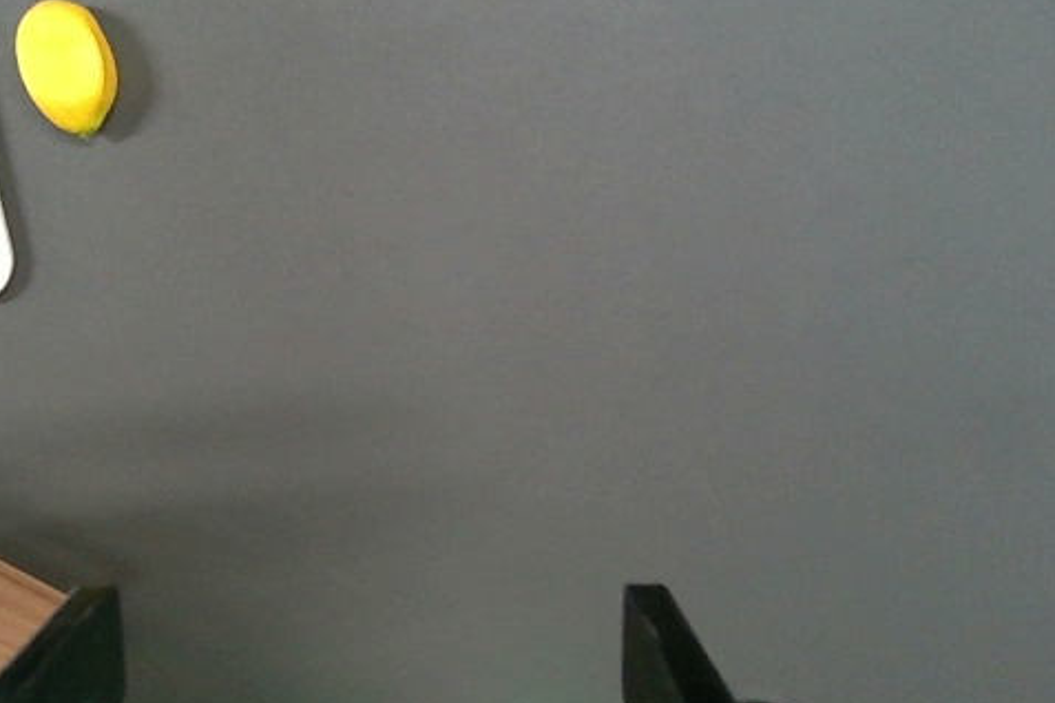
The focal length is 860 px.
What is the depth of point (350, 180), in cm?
59.3
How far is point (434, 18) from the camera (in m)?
0.571
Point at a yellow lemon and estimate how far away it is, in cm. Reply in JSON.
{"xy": [60, 43], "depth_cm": 53.5}
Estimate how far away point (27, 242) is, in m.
0.599
